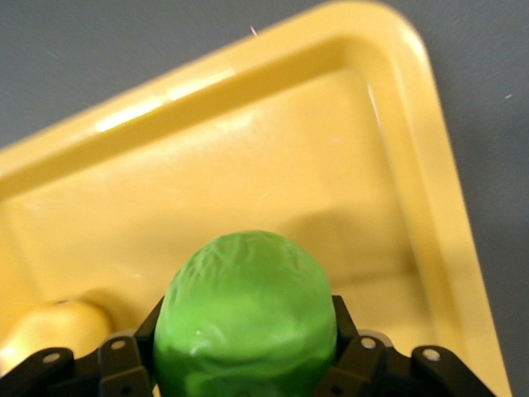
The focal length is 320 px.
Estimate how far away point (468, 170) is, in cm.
16.3
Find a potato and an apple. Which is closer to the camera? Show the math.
Potato: pixel (54, 331), depth ≈ 19.3 cm
Apple: pixel (245, 318), depth ≈ 10.3 cm
Comparison: 10.3 < 19.3
Answer: apple
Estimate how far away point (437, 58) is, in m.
0.16
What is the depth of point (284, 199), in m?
0.19
